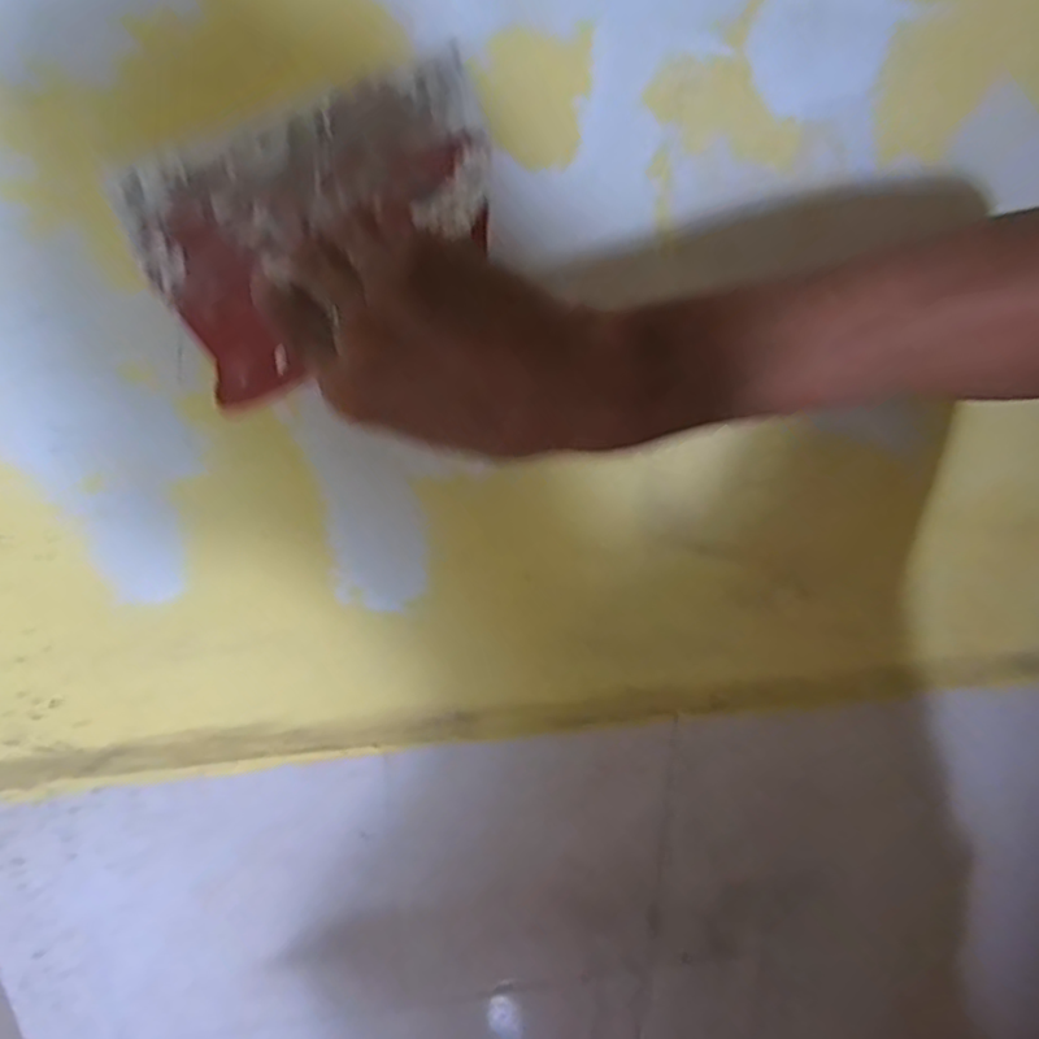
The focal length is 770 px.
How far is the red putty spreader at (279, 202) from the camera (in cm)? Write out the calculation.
Edge pixels: (144, 272), (489, 140)
Actual size ≈ 16.9 cm
Apparent size = √((489 − 144)² + (272 − 140)²) = 369 px
Distance from the camera = focal length × actual size / apparent size = 770 × 16.9 / 369 = 35.3 cm
